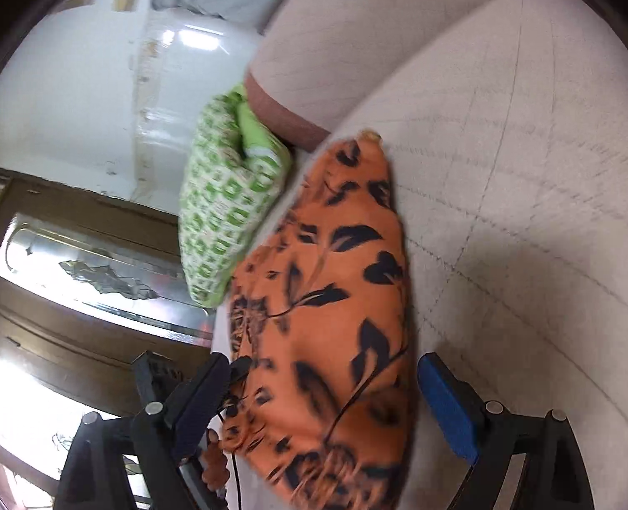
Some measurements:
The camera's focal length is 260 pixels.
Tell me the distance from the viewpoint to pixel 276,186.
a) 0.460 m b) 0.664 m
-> a
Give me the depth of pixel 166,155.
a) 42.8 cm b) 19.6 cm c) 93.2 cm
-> c
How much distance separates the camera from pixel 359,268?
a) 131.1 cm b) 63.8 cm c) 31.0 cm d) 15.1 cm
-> d
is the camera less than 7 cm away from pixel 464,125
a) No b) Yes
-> a
